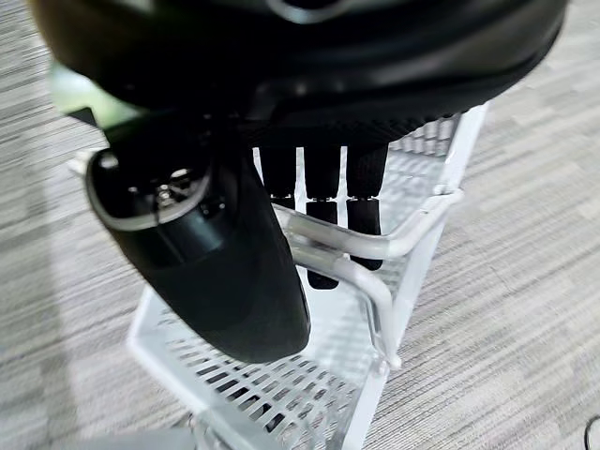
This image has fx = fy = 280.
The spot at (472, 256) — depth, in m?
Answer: 0.653
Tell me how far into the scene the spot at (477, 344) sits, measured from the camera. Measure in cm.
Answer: 58.1
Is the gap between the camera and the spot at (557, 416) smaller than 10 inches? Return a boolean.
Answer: false
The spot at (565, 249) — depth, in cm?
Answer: 65.1
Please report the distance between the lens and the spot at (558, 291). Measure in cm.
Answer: 61.7
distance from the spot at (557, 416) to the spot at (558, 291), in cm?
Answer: 25.3
